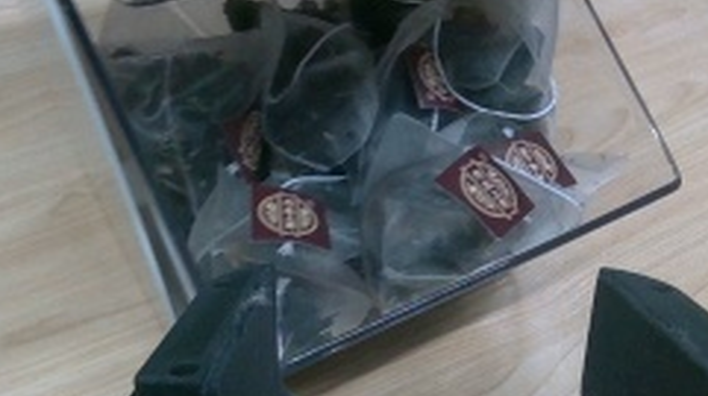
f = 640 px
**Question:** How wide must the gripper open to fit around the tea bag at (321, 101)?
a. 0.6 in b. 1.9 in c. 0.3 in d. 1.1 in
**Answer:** d

